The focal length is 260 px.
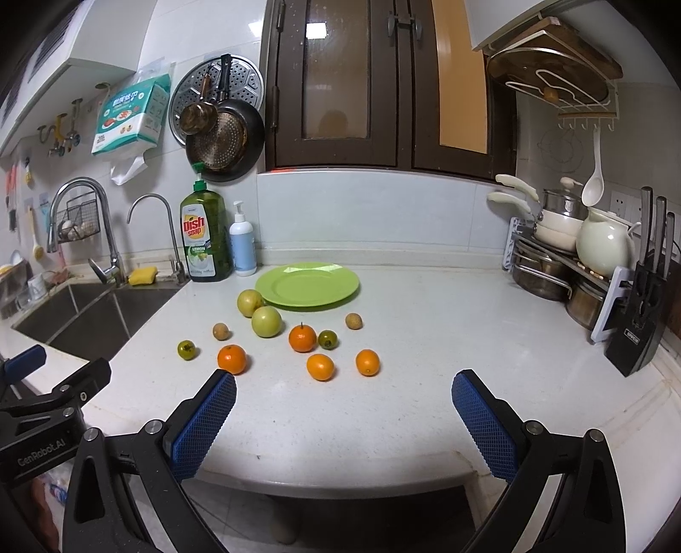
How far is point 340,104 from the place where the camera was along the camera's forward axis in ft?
1.947

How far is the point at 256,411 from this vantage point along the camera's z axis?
0.891ft

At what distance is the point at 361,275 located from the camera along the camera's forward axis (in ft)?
2.095

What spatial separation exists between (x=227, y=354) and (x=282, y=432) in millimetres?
131

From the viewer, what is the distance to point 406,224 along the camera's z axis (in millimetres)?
669

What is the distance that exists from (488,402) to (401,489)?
0.601 feet

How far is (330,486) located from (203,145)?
722 mm

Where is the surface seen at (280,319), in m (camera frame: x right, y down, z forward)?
(-0.101, 0.042, 0.407)

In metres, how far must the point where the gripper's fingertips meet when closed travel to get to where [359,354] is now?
0.214

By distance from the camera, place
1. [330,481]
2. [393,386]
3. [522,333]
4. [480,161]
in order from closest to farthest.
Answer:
[330,481], [393,386], [522,333], [480,161]

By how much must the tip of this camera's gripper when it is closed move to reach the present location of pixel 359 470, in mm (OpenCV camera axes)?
(13, 134, 80)

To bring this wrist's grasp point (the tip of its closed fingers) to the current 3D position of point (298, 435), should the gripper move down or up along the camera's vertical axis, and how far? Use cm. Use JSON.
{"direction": "down", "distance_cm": 11.4}

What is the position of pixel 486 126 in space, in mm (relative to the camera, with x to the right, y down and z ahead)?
(435, -510, 596)

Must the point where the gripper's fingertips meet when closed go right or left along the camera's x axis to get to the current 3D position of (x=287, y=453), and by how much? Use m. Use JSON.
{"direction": "left", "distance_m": 0.058}

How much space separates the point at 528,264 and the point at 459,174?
0.327 meters

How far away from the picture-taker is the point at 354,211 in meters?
0.653

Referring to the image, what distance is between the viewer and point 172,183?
1.935 ft

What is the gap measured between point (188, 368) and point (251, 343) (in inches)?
4.25

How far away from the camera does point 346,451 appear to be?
230 millimetres

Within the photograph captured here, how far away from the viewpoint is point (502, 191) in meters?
0.611

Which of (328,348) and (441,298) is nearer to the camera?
(328,348)

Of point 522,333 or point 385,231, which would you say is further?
point 385,231

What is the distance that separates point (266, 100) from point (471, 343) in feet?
2.431

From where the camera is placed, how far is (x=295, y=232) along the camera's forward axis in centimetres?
67.6

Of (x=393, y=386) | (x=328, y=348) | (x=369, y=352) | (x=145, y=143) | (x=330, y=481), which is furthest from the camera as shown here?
(x=145, y=143)

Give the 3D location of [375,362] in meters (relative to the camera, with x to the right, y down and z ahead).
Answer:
(0.039, 0.088, 0.325)

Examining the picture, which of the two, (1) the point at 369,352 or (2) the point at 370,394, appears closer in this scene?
(2) the point at 370,394
